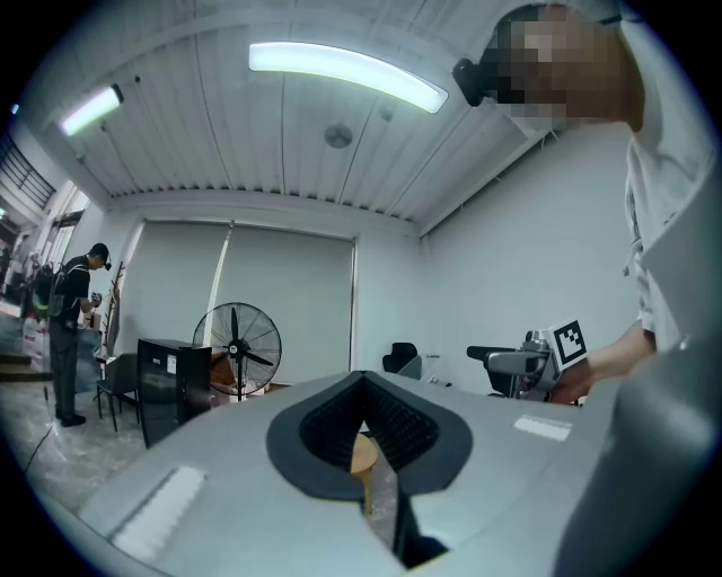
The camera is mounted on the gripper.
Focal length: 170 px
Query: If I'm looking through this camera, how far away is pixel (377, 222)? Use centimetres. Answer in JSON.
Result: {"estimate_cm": 226.5}
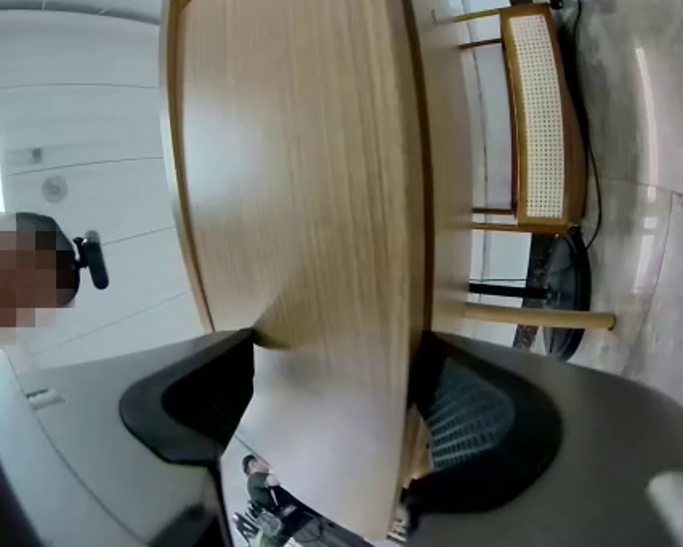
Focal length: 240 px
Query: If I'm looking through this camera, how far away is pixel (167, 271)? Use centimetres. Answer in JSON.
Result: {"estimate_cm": 220.8}
